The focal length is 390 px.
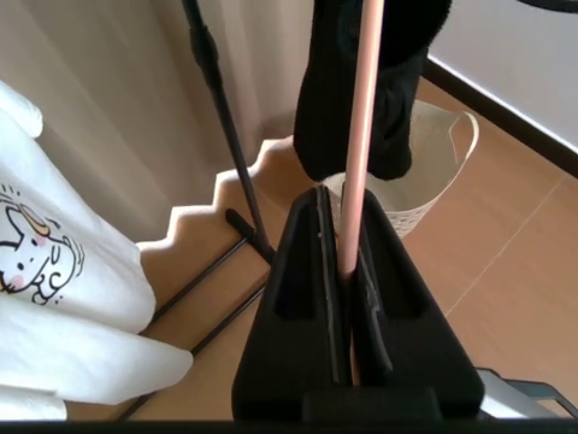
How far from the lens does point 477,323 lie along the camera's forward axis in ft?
3.66

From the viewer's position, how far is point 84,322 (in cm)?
51.6

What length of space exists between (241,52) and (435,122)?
54.4 cm

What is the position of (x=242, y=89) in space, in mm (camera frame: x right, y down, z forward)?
(-123, -345, 1056)

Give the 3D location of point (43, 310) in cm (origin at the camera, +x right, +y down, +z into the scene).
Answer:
(-27.9, 10.7, 44.9)

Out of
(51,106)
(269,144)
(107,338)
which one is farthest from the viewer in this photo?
(269,144)

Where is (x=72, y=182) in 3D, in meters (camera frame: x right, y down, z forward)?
(-0.460, -0.073, 0.841)

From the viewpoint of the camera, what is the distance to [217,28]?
0.87 metres

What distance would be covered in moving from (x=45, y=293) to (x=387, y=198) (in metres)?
0.94

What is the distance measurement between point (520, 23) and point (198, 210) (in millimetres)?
1134

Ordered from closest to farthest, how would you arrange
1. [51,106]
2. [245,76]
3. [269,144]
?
[51,106] → [245,76] → [269,144]

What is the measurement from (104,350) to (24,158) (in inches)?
12.59

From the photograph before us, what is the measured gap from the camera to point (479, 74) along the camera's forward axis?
127.6cm

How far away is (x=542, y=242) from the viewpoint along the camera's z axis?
1216mm

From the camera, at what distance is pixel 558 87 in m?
1.11

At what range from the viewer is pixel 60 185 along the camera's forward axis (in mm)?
692

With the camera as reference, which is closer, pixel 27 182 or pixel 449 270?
pixel 27 182

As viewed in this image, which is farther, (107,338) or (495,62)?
(495,62)

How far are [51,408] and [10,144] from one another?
0.39 meters

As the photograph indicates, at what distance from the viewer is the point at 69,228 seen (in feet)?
2.17

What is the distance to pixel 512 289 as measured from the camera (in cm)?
115.4

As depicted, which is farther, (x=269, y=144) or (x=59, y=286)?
(x=269, y=144)

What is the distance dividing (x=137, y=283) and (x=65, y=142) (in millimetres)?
319
